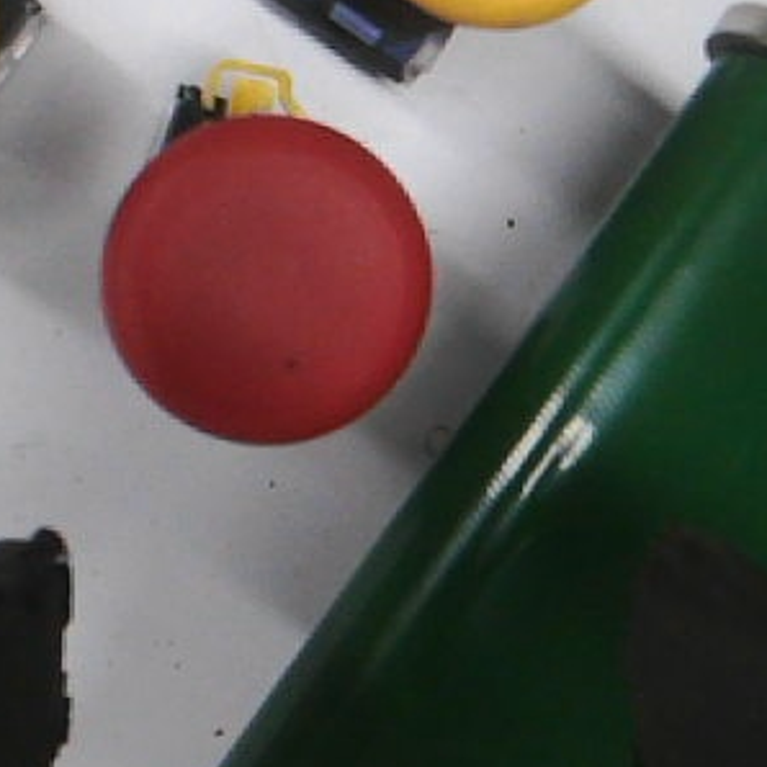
Input: Camera distance of the red button, in inches? A rough figure will do. Reply in plain English.
Output: 6 in from the camera.
Input: teleop here, will the red button fit between the pads at 0.7 in open?
Output: No
